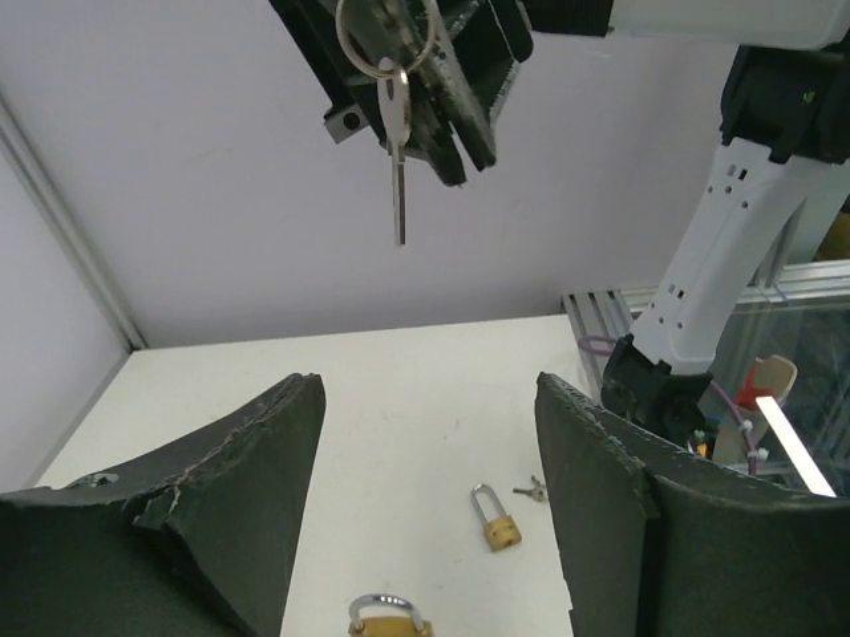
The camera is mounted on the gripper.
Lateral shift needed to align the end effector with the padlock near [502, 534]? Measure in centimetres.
7.3 cm to the right
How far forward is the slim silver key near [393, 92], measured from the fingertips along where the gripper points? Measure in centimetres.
3.2 cm
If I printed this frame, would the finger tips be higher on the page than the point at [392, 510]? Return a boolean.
true
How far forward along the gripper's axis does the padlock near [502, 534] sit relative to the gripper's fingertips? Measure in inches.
3.3 in
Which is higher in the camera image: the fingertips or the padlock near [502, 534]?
the fingertips
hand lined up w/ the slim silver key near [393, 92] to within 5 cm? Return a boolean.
false
